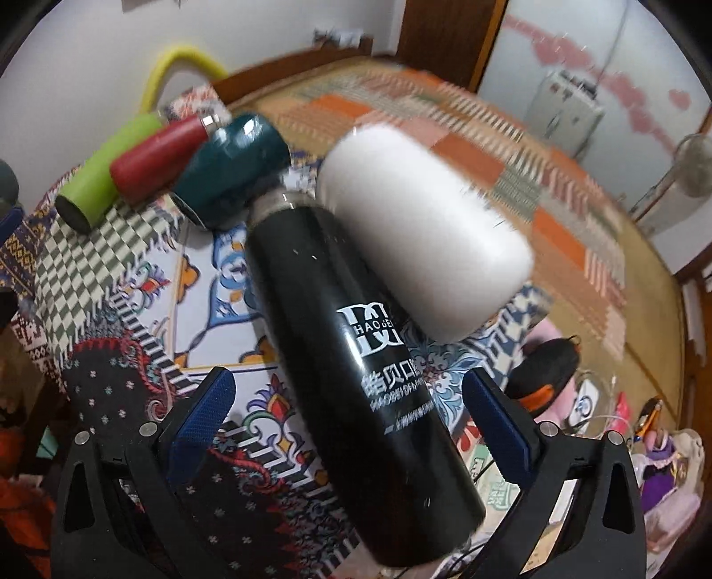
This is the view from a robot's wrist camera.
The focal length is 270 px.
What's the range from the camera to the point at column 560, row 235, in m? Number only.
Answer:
0.516
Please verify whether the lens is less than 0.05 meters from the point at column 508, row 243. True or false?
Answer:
false
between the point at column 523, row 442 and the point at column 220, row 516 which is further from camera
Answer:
point at column 220, row 516
